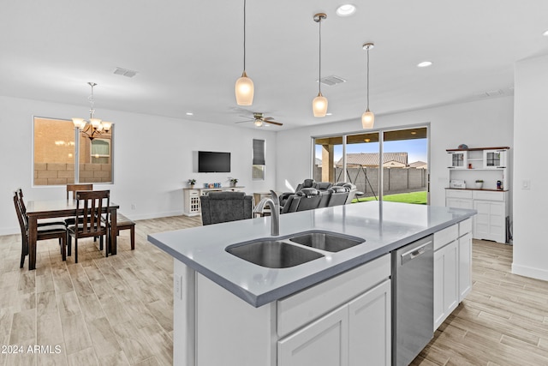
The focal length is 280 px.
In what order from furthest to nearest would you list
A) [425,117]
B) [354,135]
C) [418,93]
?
1. [354,135]
2. [425,117]
3. [418,93]

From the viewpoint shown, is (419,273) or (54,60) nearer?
(419,273)

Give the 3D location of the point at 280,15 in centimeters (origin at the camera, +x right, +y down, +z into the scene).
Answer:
(6, -149, 253)

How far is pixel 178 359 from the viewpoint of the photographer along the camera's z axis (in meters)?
1.43

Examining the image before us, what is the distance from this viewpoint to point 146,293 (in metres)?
2.88

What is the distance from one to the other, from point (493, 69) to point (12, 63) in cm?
637

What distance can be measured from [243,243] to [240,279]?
19.5 inches

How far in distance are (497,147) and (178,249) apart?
6.08m

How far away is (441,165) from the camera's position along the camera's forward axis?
6.07 m

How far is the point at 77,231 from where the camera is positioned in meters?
3.73

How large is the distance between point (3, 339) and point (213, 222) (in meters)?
2.88

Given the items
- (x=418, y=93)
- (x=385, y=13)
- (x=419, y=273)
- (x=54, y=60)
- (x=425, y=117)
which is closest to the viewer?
(x=419, y=273)

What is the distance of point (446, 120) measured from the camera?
235 inches

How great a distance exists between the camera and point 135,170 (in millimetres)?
6930

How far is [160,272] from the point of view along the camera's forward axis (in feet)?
11.4

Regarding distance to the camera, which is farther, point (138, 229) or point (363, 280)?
point (138, 229)

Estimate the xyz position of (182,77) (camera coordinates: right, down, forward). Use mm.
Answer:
(-1367, -1579, 4262)

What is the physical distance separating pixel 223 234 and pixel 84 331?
1.52 meters

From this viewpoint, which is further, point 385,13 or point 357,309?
point 385,13

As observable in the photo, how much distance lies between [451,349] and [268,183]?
804cm

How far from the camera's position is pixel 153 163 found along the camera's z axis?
723 centimetres

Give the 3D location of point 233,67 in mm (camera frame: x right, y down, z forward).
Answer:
(-547, -1556, 3826)

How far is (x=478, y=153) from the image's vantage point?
551 cm
